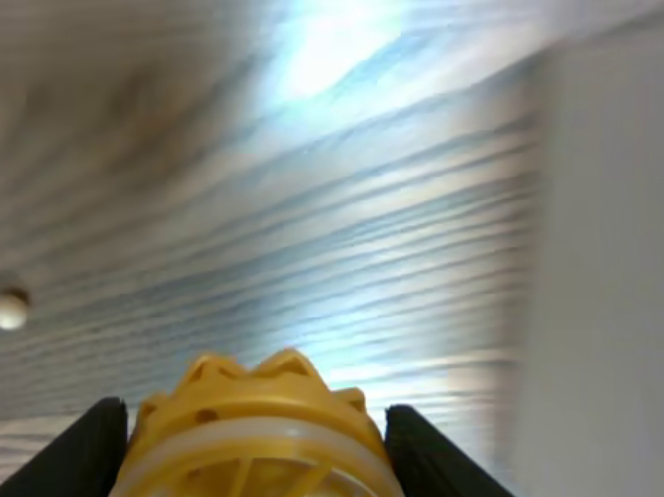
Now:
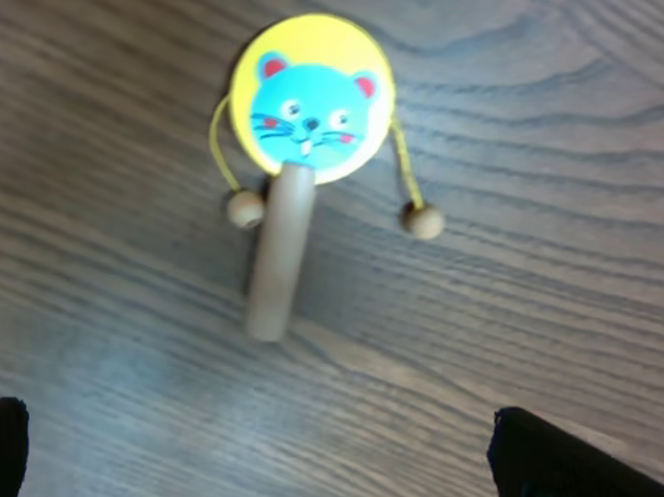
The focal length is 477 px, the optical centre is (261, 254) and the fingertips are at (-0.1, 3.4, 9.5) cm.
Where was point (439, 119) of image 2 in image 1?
out of view
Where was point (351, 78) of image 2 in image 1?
out of view
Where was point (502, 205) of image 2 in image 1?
[75, 253]
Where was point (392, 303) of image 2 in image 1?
[62, 373]
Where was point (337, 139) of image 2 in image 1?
out of view
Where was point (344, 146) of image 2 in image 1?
out of view
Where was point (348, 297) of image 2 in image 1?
[23, 389]
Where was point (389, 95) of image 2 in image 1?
out of view
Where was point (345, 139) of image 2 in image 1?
out of view
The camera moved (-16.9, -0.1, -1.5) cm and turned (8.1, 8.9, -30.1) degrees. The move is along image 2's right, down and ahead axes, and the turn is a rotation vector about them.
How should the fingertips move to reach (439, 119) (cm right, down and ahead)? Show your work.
In image 1: out of view, so can't triangulate
Estimated depth ≈ 15.8 cm
Right of the camera = (x − centre x) × depth ÷ focal length = (439 − 261) × 15.8 ÷ 477 = 5.9 cm
Down from the camera = (y − centre y) × depth ÷ focal length = (119 − 254) × 15.8 ÷ 477 = -4.5 cm
Offset = (right, down, depth) − fingertips = (5.9, -4.5, 15.8) − (-0.1, 3.4, 9.5) = (6.0, -7.9, 6.3) cm
Would closing now pinch that exact spot? no
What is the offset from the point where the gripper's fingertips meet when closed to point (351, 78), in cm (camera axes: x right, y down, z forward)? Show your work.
In image 1: out of view, so can't triangulate
Estimated depth ≈ 14.3 cm
Right of the camera = (x − centre x) × depth ÷ focal length = (351 − 261) × 14.3 ÷ 477 = 2.7 cm
Down from the camera = (y − centre y) × depth ÷ focal length = (78 − 254) × 14.3 ÷ 477 = -5.3 cm
Offset = (right, down, depth) − fingertips = (2.7, -5.3, 14.3) − (-0.1, 3.4, 9.5) = (2.8, -8.7, 4.8) cm
Would closing now pinch that exact spot? no
